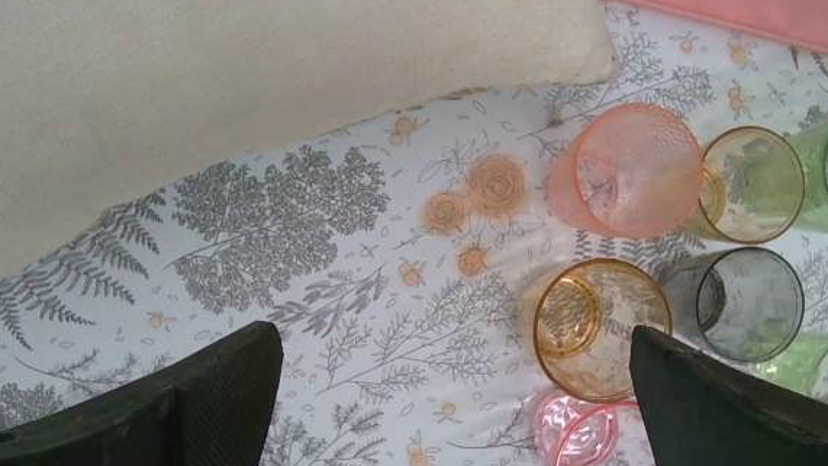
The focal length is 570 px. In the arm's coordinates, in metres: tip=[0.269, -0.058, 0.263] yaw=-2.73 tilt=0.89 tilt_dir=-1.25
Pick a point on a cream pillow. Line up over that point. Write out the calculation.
Cream pillow: at (166, 45)
Going straight down, the gripper lands at: (417, 296)
Gap right in the image ~ -0.120 m
Gap up in the image ~ 0.120 m
Image right, in the arm's axes = (cos(yaw), sin(yaw)) = (cos(-2.73), sin(-2.73)) = (-0.916, -0.400)
Image up, in the arm's axes = (-sin(yaw), cos(yaw)) = (0.400, -0.916)
Move = gap right * image right + gap up * image up = -0.120 * (-0.916, -0.400) + 0.120 * (0.400, -0.916) = (0.158, -0.062) m
New position = tip + move = (0.269, -0.058) + (0.158, -0.062) = (0.427, -0.120) m
Distance to move = sqrt(0.158**2 + (-0.062)**2) = 0.170 m
Lined up already (within 0.02 m)? 0.170 >= 0.02, so no
